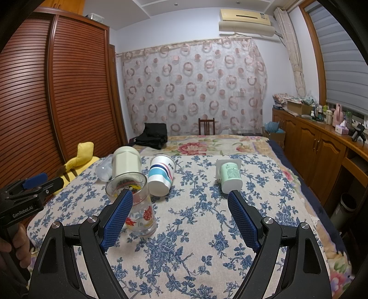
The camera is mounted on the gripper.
### So how far away from us is the small green cup seen at (229, 176) in this picture? Give it in cm. Roughly is fine. Format: JSON
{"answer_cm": 28}

### So how far away from us is the spot at (224, 75) in this picture? Give it in cm. Roughly is fine. Format: JSON
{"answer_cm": 177}

### So how far away from us is the large pale green cup seen at (126, 162) in this picture? Give it in cm. Roughly is fine. Format: JSON
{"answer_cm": 33}

### So how far away from us is the spot at (61, 182) in this picture? Give it in cm. Roughly is fine. Format: JSON
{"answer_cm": 16}

### So how far away from us is the spot at (169, 118) in this picture? Give it in cm. Roughly is fine. Format: JSON
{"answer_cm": 220}

